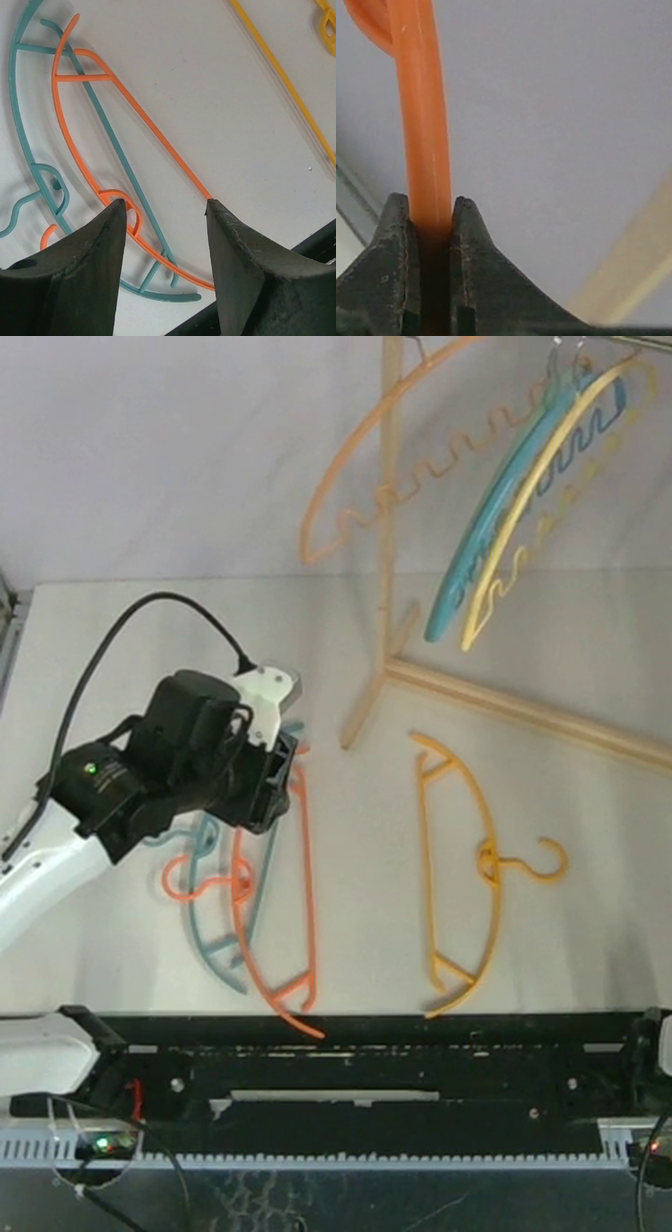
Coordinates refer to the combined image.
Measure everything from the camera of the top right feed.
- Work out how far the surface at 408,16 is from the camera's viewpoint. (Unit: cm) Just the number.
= 10.0
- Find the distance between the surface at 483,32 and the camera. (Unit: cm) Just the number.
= 35.4
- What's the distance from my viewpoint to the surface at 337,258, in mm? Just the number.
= 581
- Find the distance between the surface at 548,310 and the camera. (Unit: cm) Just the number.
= 7.9
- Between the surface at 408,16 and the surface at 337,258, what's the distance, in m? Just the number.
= 0.521
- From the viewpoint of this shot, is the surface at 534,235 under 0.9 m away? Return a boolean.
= True
